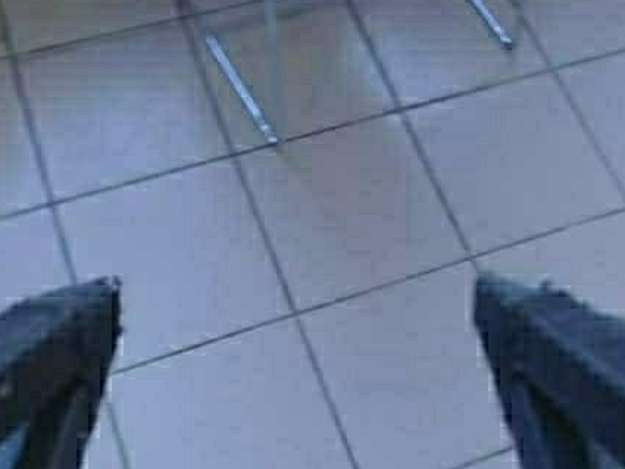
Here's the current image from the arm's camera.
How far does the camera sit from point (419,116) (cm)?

157.7 cm.

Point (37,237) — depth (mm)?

1409 mm.

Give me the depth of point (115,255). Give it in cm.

141.1 cm.

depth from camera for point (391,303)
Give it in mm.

1420 mm.

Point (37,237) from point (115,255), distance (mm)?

115 mm.

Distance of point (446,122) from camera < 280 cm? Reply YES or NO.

YES.

